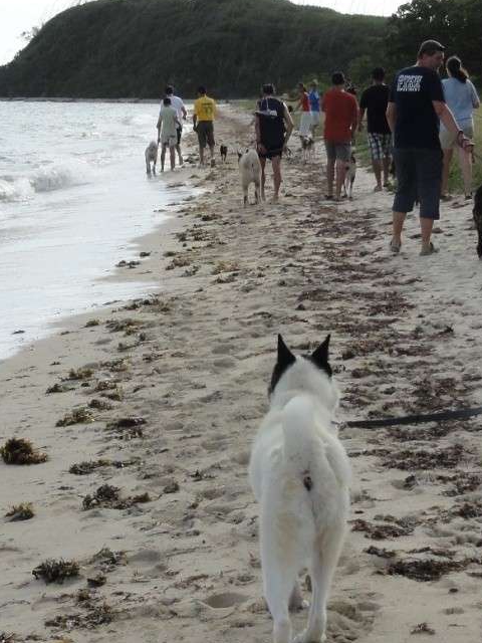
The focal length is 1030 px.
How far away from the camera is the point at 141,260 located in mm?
13320

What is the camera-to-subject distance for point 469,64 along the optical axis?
5500cm

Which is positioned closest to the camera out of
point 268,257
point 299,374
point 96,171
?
point 299,374

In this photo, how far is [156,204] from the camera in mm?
20179

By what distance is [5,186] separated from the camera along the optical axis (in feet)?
80.7

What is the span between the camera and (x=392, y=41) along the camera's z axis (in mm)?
56621

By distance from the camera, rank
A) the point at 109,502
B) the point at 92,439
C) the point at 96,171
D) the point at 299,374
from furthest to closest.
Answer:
1. the point at 96,171
2. the point at 92,439
3. the point at 109,502
4. the point at 299,374

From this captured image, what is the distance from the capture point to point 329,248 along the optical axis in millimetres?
12894

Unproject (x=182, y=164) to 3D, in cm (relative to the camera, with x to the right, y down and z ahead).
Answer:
(-164, -441, 2909)

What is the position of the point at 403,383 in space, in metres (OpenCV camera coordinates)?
(1.13, 0.43, 7.13)

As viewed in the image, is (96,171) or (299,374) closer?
(299,374)

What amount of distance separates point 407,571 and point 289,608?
571 millimetres

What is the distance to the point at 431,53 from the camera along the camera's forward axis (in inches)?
423

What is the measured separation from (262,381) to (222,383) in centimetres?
29

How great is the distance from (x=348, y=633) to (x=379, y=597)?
330mm

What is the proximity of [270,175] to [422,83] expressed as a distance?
12795mm

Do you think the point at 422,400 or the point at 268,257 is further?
the point at 268,257

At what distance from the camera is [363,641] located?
379 cm

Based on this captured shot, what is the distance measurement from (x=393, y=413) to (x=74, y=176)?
2292 cm

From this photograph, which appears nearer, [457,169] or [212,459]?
[212,459]

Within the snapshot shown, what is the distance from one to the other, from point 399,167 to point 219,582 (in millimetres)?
7718

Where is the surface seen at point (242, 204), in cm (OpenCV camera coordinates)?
(3, -215, 1897)

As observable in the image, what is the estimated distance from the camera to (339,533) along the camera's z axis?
11.9ft
